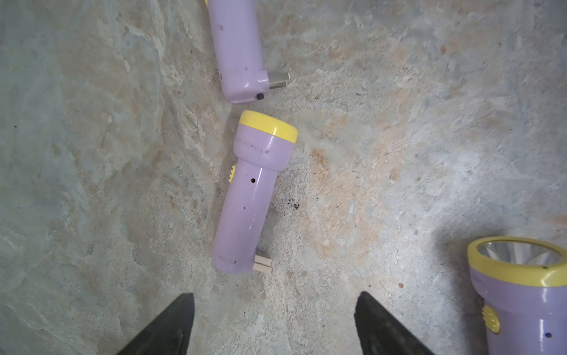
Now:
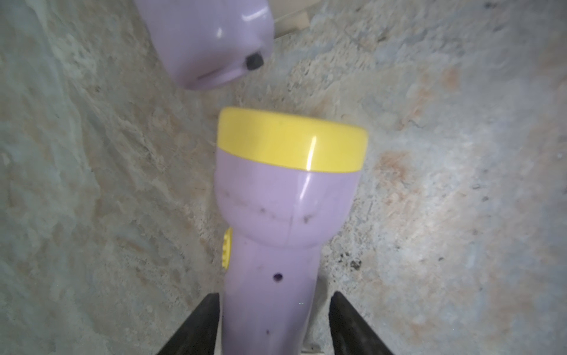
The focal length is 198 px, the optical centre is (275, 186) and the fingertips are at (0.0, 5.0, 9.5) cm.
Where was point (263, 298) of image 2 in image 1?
[245, 189]
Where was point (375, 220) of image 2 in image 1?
[307, 182]
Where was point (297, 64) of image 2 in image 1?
[279, 101]
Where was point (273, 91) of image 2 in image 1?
[267, 111]
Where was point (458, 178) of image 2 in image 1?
[346, 165]
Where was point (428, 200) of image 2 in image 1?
[332, 174]
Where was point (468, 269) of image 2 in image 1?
[350, 214]
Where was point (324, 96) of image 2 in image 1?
[290, 117]
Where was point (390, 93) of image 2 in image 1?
[318, 121]
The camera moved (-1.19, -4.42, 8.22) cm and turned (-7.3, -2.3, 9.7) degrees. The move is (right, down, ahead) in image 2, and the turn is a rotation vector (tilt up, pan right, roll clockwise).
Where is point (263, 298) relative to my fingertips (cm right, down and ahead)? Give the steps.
Match in image 1: (245, 189)
Lens distortion: small
Without the rotation = (245, 189) rotated by (7.3, 2.3, -9.7) degrees = (252, 168)
Shift in y = 168 - 298 = -130 px
Pixels from centre = 168 - 186 = -18 px
Depth = (focal length * move down - pixels from centre * move ahead) / shift = (198 * (-4.42) - (-18) * 8.22) / (-130) = (-875.16 - (-147.96)) / (-130) = -727.2 / (-130) = 5.6 cm
Right of the camera: about -0.3 cm
Down from the camera: about 2.9 cm
Offset = (right, down, depth) - fingertips = (-0.3, 2.9, 5.6) - (0.0, 5.0, 9.5) = (-0.3, -2.1, -3.9) cm
Would closing now pinch that exact spot? no
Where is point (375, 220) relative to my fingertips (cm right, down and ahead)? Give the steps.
Match in image 1: (307, 182)
Lens distortion: small
Without the rotation = (307, 182) rotated by (7.3, 2.3, -9.7) degrees = (312, 150)
Shift in y = 150 - 220 = -70 px
Pixels from centre = 150 - 186 = -36 px
Depth = (focal length * move down - pixels from centre * move ahead) / shift = (198 * (-4.42) - (-36) * 8.22) / (-70) = (-875.16 - (-295.92)) / (-70) = -579.24 / (-70) = 8.3 cm
Right of the camera = (x - centre x) * depth / focal length = (375 - 275) * 8.3 / 198 = 4.2 cm
Down from the camera = (y - centre y) * depth / focal length = (220 - 186) * 8.3 / 198 = 1.4 cm
Offset = (right, down, depth) - fingertips = (4.2, 1.4, 8.3) - (0.0, 5.0, 9.5) = (4.2, -3.6, -1.2) cm
Would closing now pinch that exact spot? no
